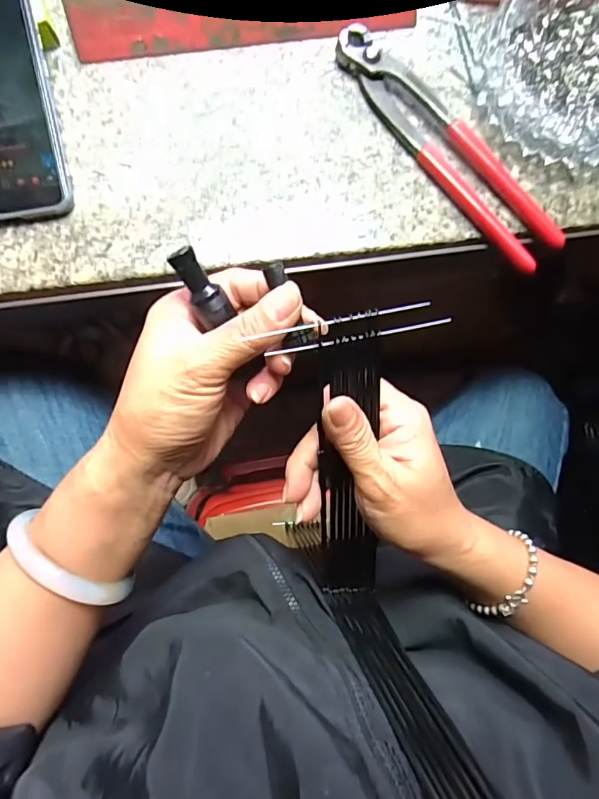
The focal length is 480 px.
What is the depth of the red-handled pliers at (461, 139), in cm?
32.0
